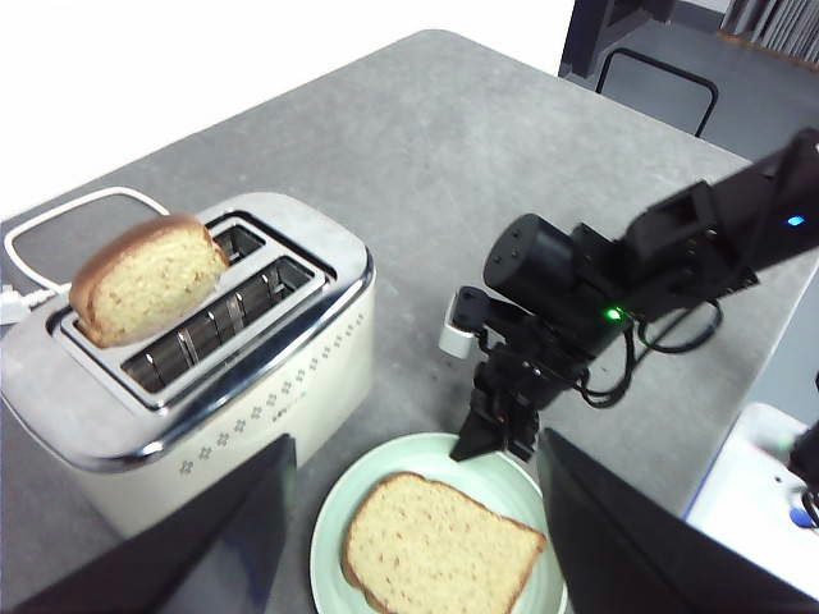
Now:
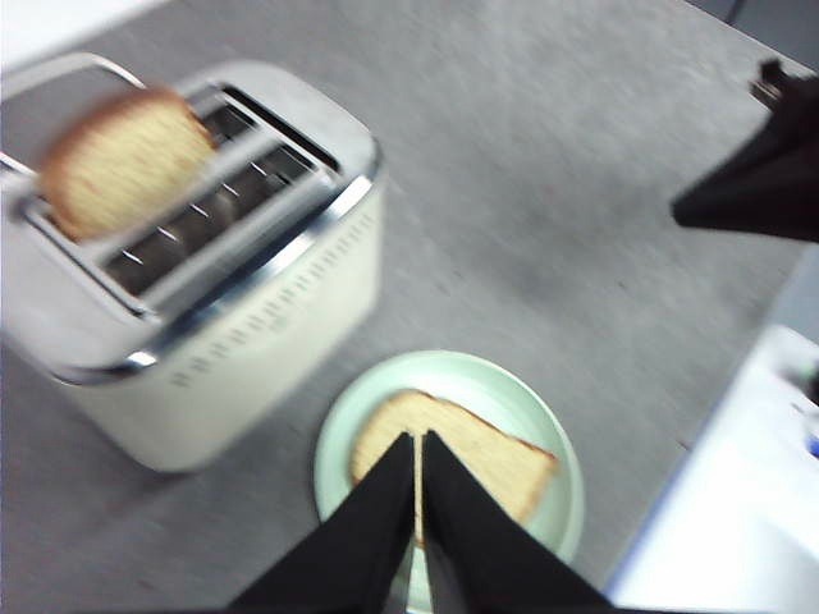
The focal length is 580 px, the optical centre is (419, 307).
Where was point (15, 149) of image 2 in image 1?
[46, 268]
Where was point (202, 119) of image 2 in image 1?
[219, 240]
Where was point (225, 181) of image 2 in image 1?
[236, 290]
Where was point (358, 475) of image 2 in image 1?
[354, 561]
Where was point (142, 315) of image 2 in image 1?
[156, 409]
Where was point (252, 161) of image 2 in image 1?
[261, 273]
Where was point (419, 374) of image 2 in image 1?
[412, 456]
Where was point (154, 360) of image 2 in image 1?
[161, 448]
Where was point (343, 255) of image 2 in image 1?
[339, 350]
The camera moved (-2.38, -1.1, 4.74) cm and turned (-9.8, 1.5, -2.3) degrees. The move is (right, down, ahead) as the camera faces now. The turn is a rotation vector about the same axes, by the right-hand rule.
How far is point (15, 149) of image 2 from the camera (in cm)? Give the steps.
Same point in image 1: (46, 268)
Lens distortion: small
Corrected for the turn = (46, 268) rotated by (9.8, -1.5, 2.3) degrees = (17, 148)
Disparity in x = 17 - 15 = 2 px, too small to triangulate
Depth ≈ 60.4 cm
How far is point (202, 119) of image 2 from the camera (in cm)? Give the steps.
Same point in image 1: (219, 240)
Lens distortion: small
Corrected for the turn = (219, 240) rotated by (9.8, -1.5, 2.3) degrees = (199, 126)
Disparity in y = 126 - 119 = 7 px, too small to triangulate
Depth ≈ 39.3 cm
